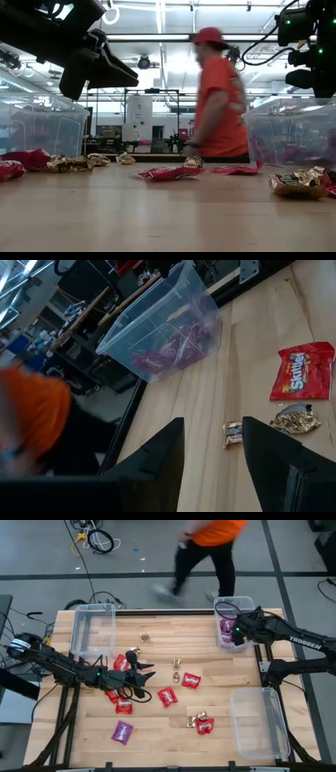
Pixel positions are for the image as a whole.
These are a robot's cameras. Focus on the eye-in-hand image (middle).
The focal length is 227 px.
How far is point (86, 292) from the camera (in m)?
3.92
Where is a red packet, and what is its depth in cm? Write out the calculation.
Pixel: (303, 373)
Edge pixels: (278, 371), (331, 370)
Span in the image = sqrt((331 - 278)**2 + (371 - 370)**2) = 53 px
Physical span ~ 6.3 cm
Depth = focal length * physical span / span in the image = 227 * 6.3 / 53 = 27.0 cm
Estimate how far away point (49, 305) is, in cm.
441.4
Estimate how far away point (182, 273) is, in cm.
39.7
